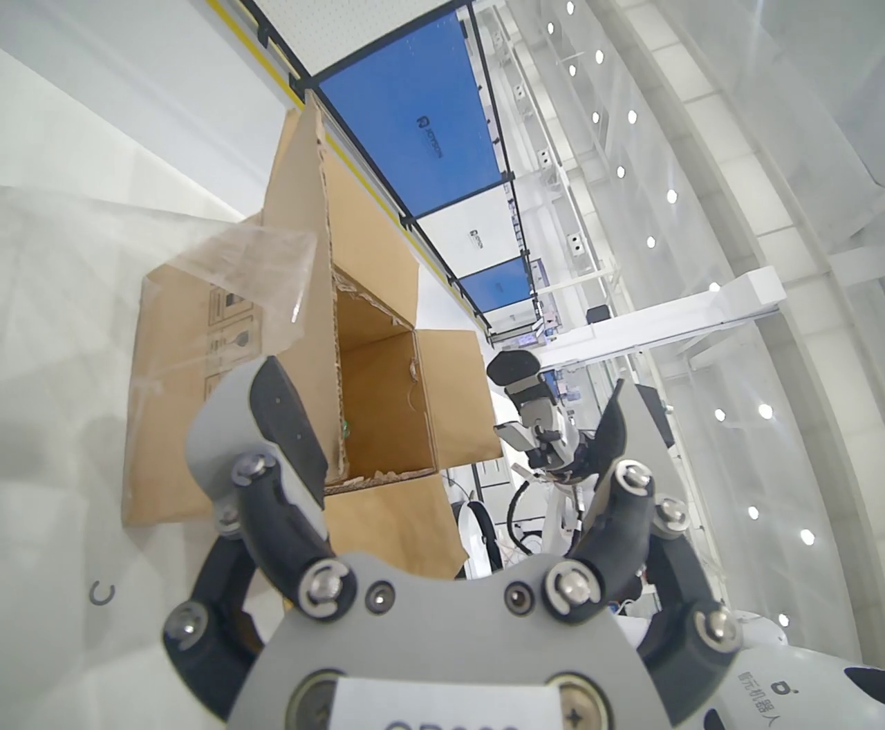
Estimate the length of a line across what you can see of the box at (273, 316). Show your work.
Physical size ≈ 45.8 cm
Edge pixels: (141, 303), (476, 336)
Apparent size = sqrt((476 - 141)^2 + (336 - 303)^2) = 337 px
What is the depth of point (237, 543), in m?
0.077
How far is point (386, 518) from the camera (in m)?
0.319
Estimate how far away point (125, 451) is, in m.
0.266
